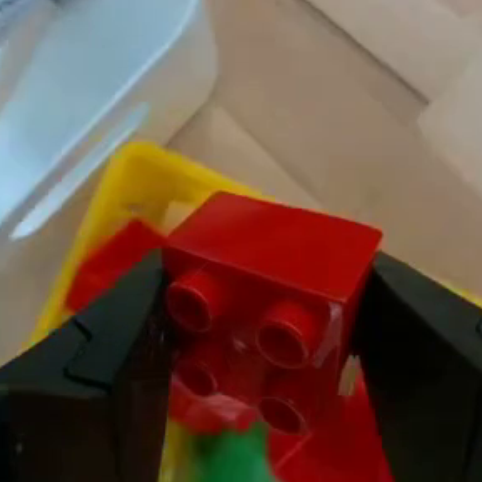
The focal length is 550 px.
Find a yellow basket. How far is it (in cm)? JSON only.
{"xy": [152, 180], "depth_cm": 16.6}
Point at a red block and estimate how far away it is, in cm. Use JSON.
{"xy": [267, 262], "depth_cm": 8.5}
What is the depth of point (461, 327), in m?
0.070
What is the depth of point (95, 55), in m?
0.222
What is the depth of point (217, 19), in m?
0.221
